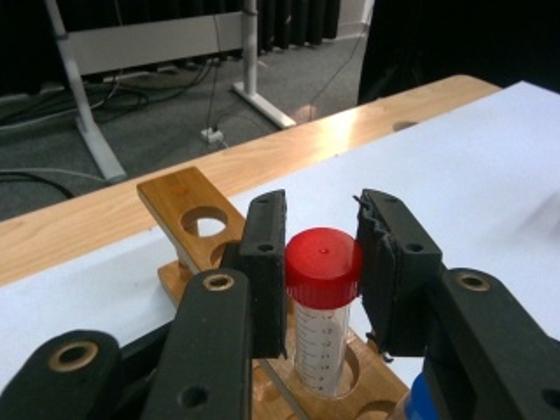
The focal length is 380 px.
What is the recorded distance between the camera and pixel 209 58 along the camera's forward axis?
2.17m

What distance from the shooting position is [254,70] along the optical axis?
1764 millimetres

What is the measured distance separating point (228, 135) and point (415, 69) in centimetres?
80.4

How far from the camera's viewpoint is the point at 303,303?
9.4cm

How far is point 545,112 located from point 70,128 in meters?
1.67

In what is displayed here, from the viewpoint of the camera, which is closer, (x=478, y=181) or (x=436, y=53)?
(x=478, y=181)

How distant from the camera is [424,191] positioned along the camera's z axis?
0.36m

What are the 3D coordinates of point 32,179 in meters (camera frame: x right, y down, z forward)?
(-0.867, -0.107, 1.338)

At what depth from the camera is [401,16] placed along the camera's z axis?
1.38m

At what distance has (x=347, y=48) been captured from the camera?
99.32 inches

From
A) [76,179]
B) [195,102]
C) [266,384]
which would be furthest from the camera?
[195,102]

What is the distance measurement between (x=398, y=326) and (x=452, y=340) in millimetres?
17

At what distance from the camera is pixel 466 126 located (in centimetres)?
46.1

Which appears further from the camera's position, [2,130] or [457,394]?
[2,130]

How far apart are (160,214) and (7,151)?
1.61 metres

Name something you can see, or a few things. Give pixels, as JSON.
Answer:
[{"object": "clear tube", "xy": [319, 345]}]

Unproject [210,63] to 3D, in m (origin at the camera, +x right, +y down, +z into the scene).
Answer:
(-0.395, -0.836, 2.179)

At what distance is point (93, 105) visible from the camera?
67.13 inches
